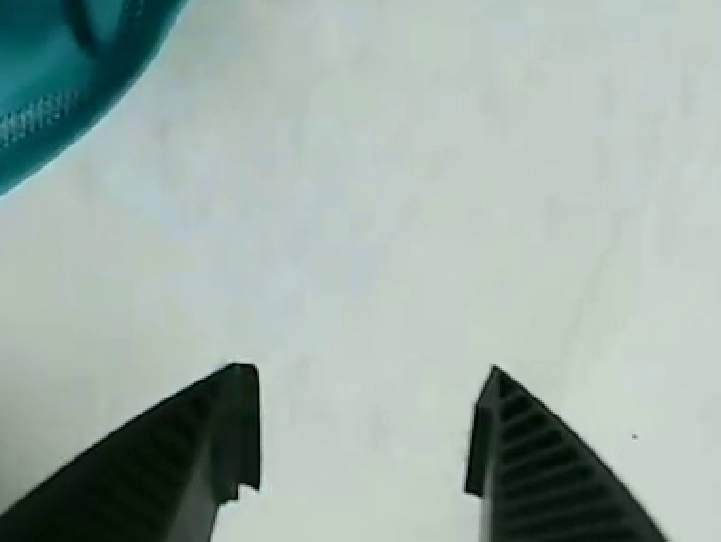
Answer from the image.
Operator: Estimate the camera's range to pixel 365,220. In inches, please. A rough figure will do.
Robot: About 8in.
Operator: Tell me how far into the scene pixel 419,68 sits, measured from the camera. In inches, please. A rough figure will do.
Robot: It's about 8in away.
Operator: I need to know if pixel 89,95 is closer than 4in to the camera. (yes/no)
Robot: No
Operator: Given 8.3in, is pixel 82,482 nearer the camera than that? (yes/no)
Robot: Yes
